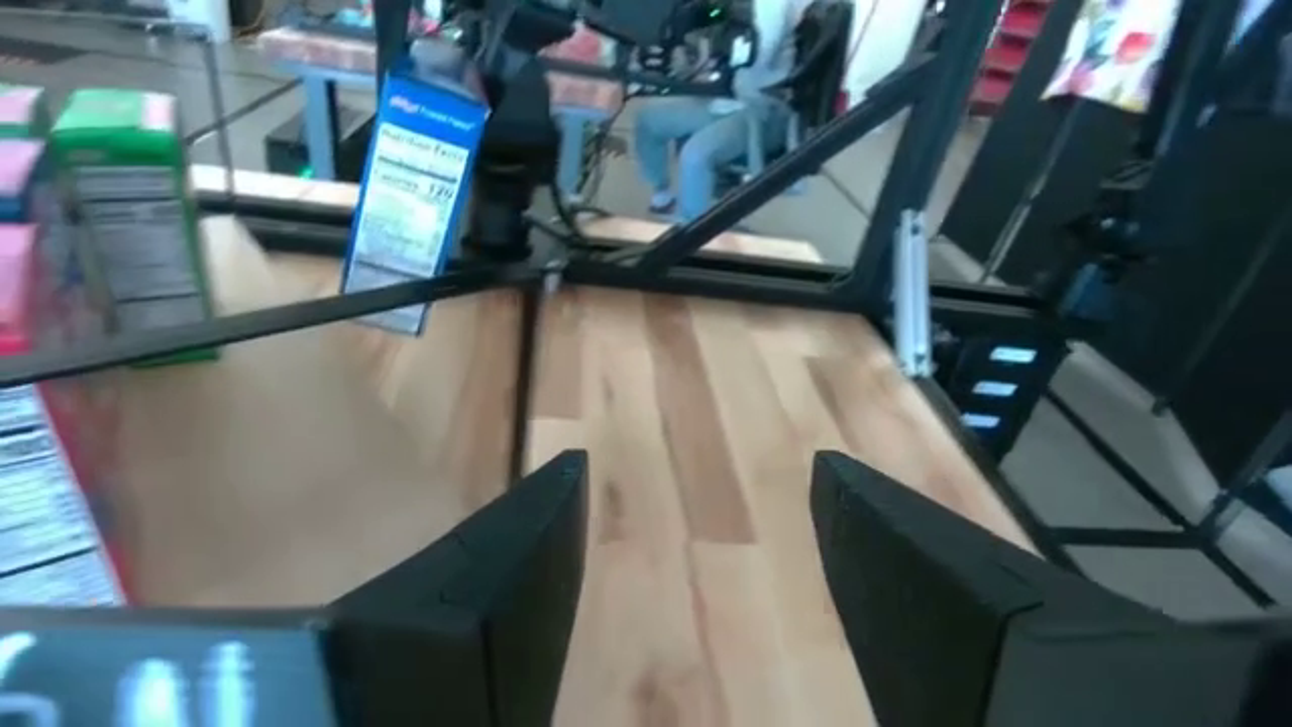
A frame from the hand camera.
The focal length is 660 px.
To tow the green box @ (114, 138) toward the nearer side edge of the picture, do you pull it left?

Yes.

If this photo were printed on thin paper and viewed from the front, which side would the blue box @ (433, 112) be on, left or right?

Left.

